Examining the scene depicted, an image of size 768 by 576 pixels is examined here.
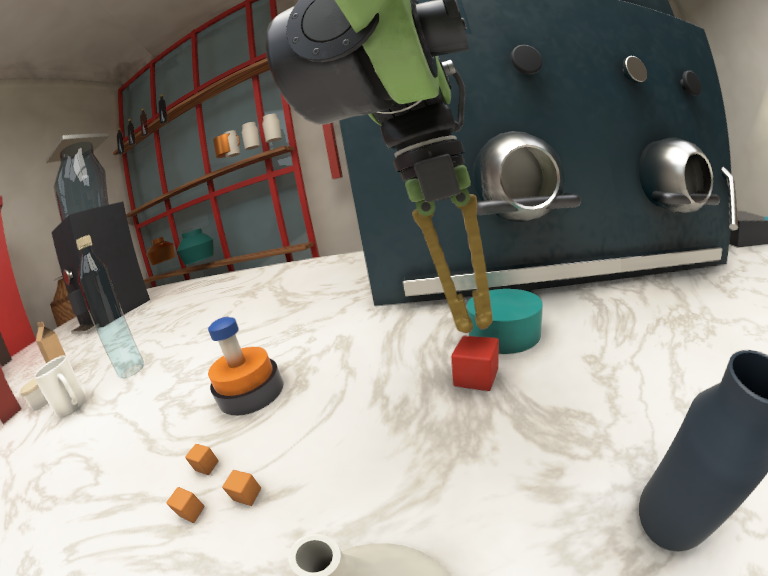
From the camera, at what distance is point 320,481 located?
0.764 feet

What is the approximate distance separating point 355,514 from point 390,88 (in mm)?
305

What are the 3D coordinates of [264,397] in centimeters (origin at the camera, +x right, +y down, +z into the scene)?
(-15.2, 13.9, 34.8)

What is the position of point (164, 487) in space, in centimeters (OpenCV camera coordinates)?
(-23.7, 21.5, 21.5)

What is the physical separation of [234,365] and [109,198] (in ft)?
10.944

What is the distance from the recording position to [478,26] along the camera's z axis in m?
0.384

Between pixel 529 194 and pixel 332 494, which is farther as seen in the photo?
pixel 529 194

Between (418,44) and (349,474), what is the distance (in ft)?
1.065

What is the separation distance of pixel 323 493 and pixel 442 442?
0.394 ft

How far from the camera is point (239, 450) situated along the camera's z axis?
27.6 centimetres

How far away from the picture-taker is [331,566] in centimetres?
7.1

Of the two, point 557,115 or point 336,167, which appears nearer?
point 557,115

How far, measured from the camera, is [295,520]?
0.192 m

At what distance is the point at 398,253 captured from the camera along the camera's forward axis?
1.851 ft

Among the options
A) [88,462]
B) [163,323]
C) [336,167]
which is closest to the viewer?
[88,462]

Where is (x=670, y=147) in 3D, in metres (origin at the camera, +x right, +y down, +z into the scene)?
(0.510, -0.250, 0.323)

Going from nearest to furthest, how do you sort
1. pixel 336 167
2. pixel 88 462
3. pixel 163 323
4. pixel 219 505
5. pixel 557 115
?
pixel 219 505
pixel 88 462
pixel 557 115
pixel 163 323
pixel 336 167

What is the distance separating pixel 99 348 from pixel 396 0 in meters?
1.090

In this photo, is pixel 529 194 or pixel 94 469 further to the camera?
pixel 529 194

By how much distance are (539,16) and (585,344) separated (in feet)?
1.927

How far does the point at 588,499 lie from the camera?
155 millimetres

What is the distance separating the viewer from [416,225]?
1.772 feet

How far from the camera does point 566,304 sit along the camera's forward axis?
1.511 ft
